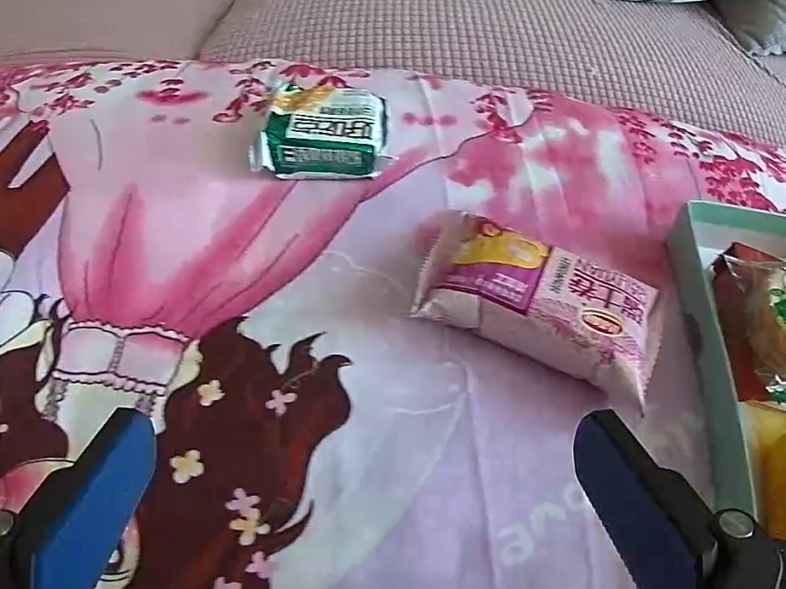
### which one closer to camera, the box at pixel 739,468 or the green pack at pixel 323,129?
the box

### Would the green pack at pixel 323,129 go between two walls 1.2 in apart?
no

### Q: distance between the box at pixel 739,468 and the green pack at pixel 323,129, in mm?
242 mm

